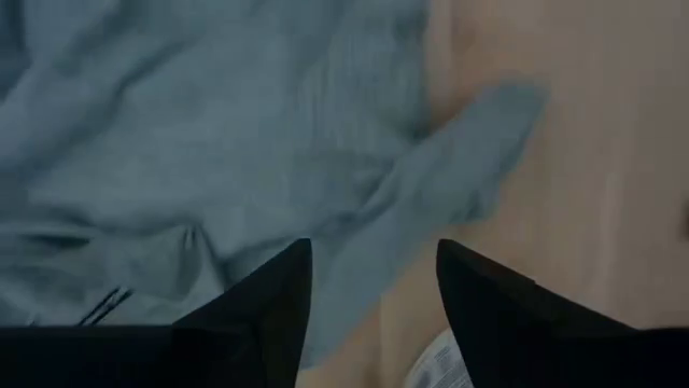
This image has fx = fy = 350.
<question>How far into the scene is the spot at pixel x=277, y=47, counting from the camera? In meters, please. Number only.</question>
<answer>0.202</answer>
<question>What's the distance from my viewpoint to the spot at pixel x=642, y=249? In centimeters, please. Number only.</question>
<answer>21.1</answer>
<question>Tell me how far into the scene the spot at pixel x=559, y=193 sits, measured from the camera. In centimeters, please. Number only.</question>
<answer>20.8</answer>
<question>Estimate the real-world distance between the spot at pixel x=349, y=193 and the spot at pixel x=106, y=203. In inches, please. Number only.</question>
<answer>6.4</answer>
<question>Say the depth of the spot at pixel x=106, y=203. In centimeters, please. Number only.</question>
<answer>23.1</answer>
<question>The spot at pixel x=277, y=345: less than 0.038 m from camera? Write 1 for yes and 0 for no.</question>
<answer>0</answer>
